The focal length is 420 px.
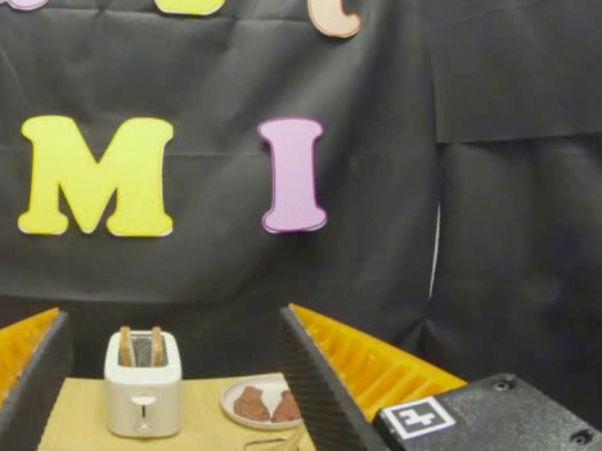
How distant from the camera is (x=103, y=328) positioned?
0.885 m

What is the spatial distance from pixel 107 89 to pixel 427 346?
1.233m

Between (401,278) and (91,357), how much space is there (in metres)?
0.867

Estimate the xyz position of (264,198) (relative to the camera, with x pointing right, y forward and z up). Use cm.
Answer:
(-9.1, 102.9, 7.6)

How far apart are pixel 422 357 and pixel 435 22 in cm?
119.6

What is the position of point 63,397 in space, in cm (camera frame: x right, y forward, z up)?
(-43.8, 68.6, -43.1)

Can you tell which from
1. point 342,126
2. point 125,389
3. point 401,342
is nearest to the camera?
point 125,389

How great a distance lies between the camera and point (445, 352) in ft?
3.765

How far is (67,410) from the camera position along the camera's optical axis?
64.6 centimetres

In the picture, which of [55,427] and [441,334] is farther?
[441,334]

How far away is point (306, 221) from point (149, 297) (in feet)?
1.460

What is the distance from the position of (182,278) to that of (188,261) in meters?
0.049

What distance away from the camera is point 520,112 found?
38.59 inches

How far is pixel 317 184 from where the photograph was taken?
42.74 inches

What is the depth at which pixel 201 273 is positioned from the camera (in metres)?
0.975

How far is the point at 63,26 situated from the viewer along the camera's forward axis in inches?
30.74

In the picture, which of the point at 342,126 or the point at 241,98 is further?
the point at 342,126

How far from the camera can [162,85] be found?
0.913 m

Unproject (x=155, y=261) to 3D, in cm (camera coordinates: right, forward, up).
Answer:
(-33.6, 93.0, -10.2)

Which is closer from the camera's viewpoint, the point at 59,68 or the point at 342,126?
the point at 59,68

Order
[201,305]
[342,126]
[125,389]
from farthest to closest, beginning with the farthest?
1. [342,126]
2. [201,305]
3. [125,389]

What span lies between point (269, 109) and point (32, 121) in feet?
1.969

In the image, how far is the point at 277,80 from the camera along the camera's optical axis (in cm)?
103.5
